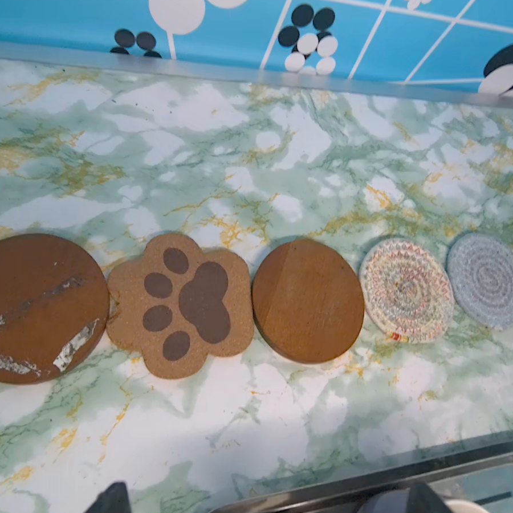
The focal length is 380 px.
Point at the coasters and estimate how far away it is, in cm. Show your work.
Location: (308, 300)
Edge pixels: (279, 246), (335, 358)
Span in the image = √((335 - 279)² + (358 - 246)²) = 125 px
Real span ≈ 11.0 cm
Depth = focal length × real span / span in the image = 380 × 11.0 / 125 = 33.4 cm
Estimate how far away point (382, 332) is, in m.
0.375
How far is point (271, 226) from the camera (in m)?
0.380
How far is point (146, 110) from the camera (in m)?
0.385
